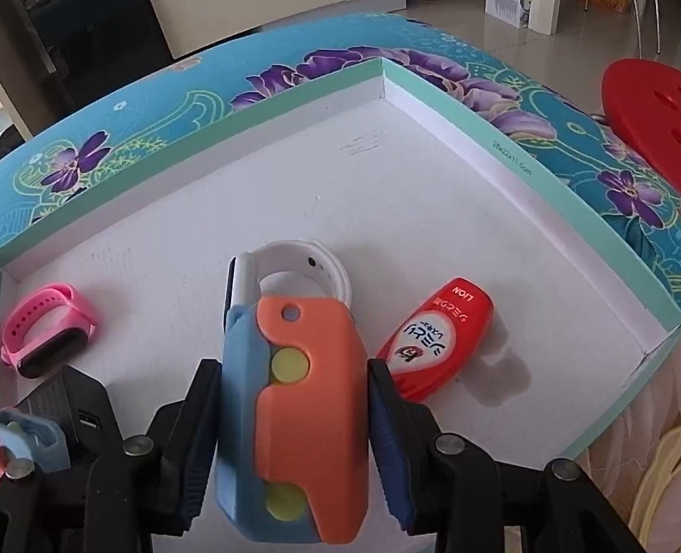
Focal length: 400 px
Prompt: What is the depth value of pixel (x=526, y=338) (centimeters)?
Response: 15.4 centimeters

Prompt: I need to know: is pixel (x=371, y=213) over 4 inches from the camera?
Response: yes

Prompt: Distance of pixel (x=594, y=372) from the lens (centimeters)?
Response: 14.1 centimeters

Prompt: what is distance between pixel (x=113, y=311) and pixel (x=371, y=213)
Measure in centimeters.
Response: 14.2 centimeters

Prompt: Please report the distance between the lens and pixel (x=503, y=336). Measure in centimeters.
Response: 15.6 centimeters

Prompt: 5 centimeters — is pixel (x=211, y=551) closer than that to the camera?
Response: no

